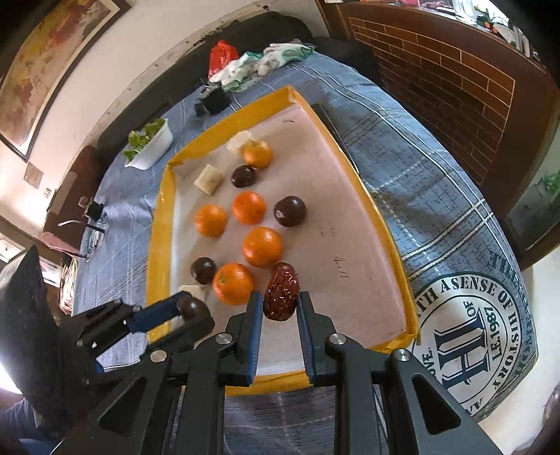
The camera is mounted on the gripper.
### Is the orange near (263, 242) too wide for the jaws at an opening of 0.07 m? True or false?
False

### the spot where the orange near (263, 242) is: what camera-relative move (left/right, up/down, forward/back) gets the pale cut fruit chunk near (210, 177) there? Give it in m.
0.073 m right, 0.082 m down, 0.080 m back

### Hey, can you tell me whether the yellow-rimmed tray near (343, 253) is closer to the camera or farther from it than the pale cut fruit chunk?
Closer

### Keeping the pale cut fruit chunk where it is, which way must the yellow-rimmed tray near (343, 253) be moved to reach it, right or left?
Left

### Given the pale cut fruit chunk, is the yellow-rimmed tray near (343, 253) down or up from it in the picture?
Down

